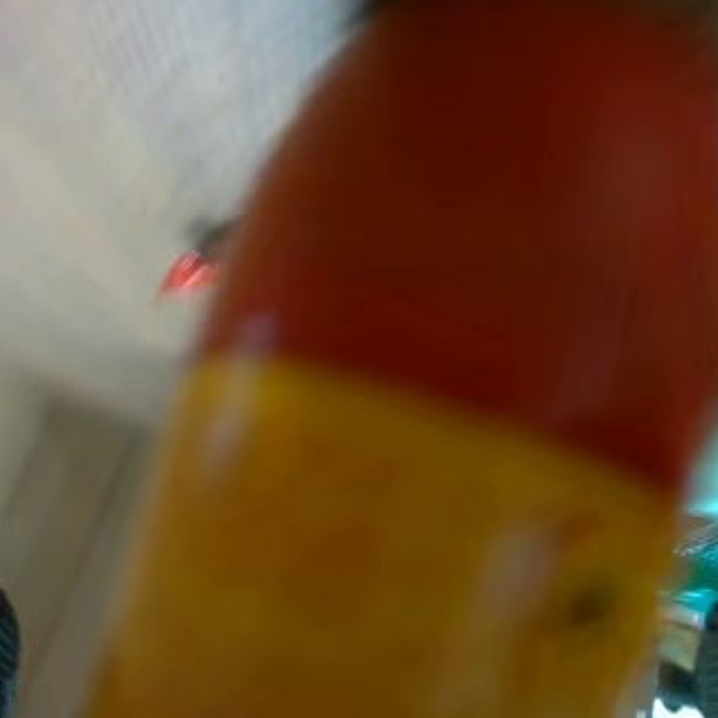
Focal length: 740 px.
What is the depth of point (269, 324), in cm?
6.0
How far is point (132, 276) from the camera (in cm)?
22.7
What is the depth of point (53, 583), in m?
0.89
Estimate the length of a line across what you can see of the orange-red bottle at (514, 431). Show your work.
True size ≈ 4.5 cm
Edge pixels: (203, 344), (684, 479)
Size in pixels = sqrt((684 - 203)^2 + (479 - 344)^2) = 500 px
